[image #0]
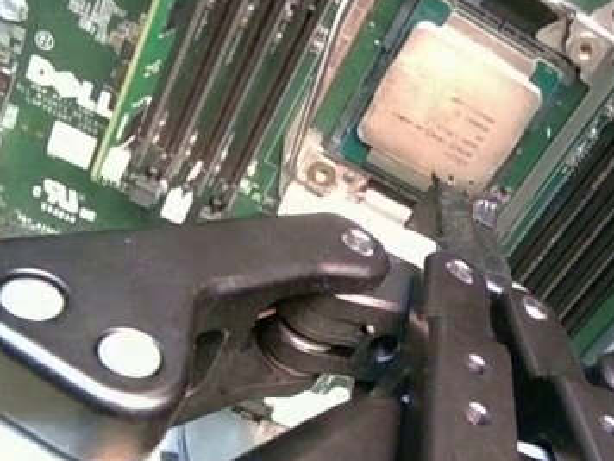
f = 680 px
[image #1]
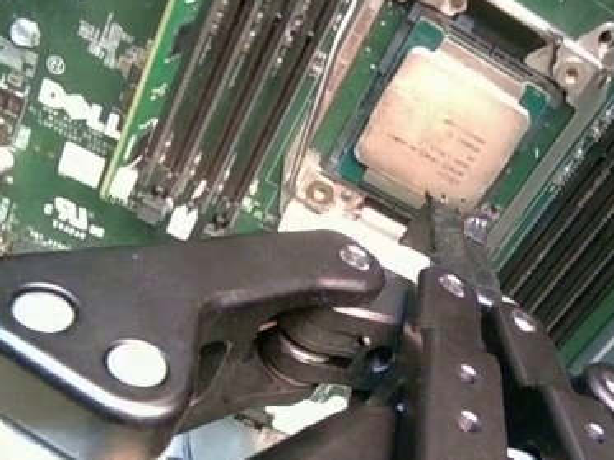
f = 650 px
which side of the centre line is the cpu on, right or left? Right
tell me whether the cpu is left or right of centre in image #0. Right
